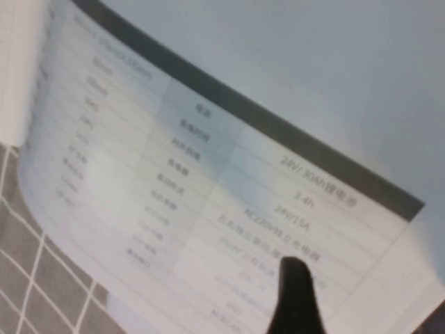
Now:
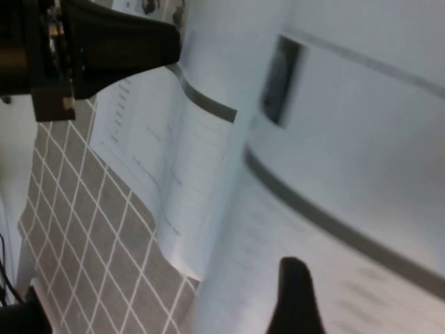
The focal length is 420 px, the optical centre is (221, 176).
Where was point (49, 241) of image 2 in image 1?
out of view
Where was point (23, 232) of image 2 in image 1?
out of view
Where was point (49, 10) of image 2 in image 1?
out of view
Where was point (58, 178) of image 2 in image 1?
out of view
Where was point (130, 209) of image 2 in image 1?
out of view
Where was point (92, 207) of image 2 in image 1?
out of view
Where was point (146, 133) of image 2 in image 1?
out of view
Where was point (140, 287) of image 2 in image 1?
out of view
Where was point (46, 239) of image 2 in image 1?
out of view
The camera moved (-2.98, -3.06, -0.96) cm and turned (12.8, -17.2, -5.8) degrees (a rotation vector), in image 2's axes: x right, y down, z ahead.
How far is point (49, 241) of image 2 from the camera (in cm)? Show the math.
Match in image 1: out of view, so can't triangulate
Depth by eye ≈ 50.7 cm
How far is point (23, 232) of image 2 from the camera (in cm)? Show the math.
Match in image 1: out of view, so can't triangulate
Depth by eye ≈ 57.9 cm
